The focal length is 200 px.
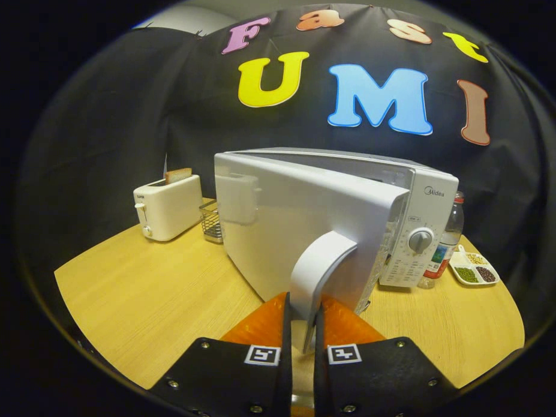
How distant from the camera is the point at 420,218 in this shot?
21.4cm

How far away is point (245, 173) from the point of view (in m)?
0.215

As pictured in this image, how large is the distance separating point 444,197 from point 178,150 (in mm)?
1056

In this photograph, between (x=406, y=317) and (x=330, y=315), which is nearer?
(x=330, y=315)

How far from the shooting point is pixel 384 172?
0.720 feet

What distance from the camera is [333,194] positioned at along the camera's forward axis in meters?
0.114

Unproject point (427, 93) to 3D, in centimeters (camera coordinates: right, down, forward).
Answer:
(45.4, -44.0, 38.2)

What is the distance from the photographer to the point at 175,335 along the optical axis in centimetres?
19.2

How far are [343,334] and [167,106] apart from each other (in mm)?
1201

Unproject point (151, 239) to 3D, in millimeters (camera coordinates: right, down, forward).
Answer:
(-365, 92, 471)

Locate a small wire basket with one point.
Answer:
[211,221]

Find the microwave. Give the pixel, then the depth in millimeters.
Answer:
(430, 228), 212 millimeters

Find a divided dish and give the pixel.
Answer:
[475, 268]

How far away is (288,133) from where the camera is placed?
0.658 meters

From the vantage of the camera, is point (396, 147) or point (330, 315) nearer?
point (330, 315)

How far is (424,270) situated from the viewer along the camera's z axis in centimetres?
23.6

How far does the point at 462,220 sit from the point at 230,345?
0.359 meters

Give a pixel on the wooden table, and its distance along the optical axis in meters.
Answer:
[155,299], 0.261 meters

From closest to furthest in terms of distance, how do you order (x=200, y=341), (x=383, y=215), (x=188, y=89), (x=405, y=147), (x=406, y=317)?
(x=200, y=341), (x=383, y=215), (x=406, y=317), (x=405, y=147), (x=188, y=89)

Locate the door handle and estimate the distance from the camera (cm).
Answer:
[317, 270], 10.1 cm

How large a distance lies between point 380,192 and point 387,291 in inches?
11.03

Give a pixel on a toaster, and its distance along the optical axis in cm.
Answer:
(167, 207), 47.1 cm

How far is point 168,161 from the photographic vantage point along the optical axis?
0.924 m
